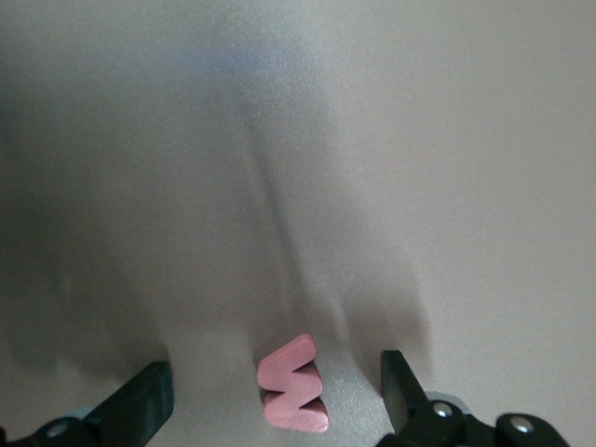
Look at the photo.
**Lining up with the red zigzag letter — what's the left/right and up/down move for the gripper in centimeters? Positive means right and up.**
(0.9, -0.6)

